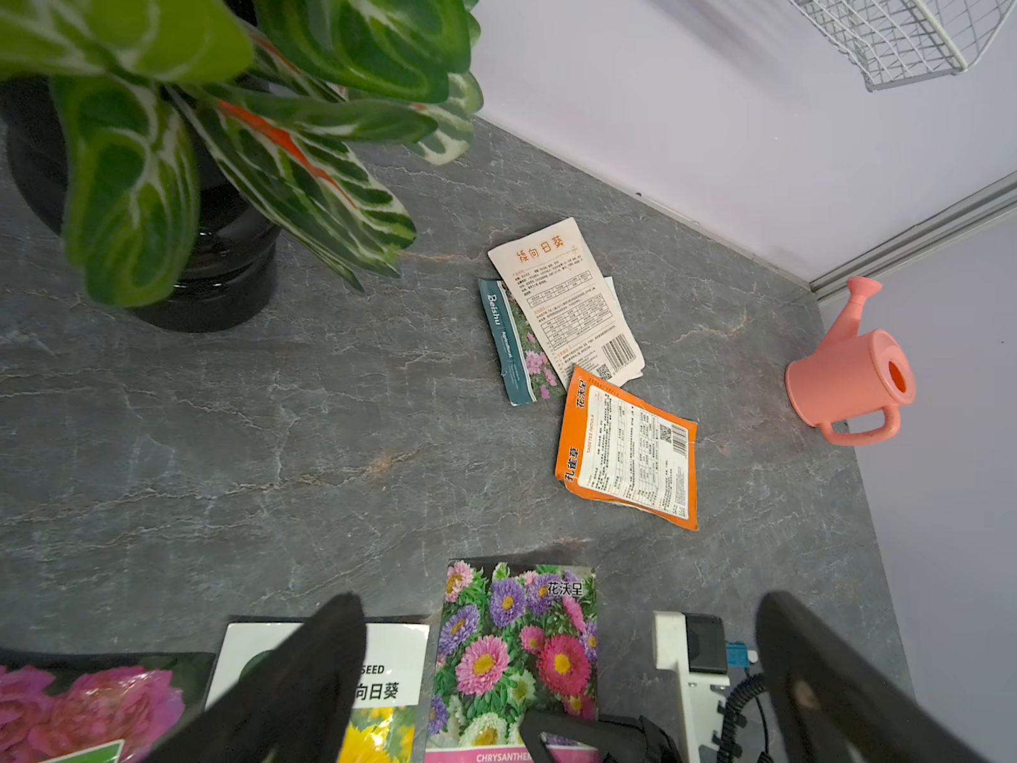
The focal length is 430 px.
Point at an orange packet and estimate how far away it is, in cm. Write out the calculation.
Position in the image: (625, 459)
Edge pixels: (619, 503), (649, 405)
Span in pixels = √((649 − 619)² + (503 − 405)²) = 102 px
Actual span ≈ 10.5 cm
Distance from the camera = focal length × actual span ÷ span in pixels = 430 × 10.5 ÷ 102 = 44.3 cm
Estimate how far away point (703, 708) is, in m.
0.247
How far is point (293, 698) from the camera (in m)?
0.072
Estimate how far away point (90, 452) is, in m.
0.235
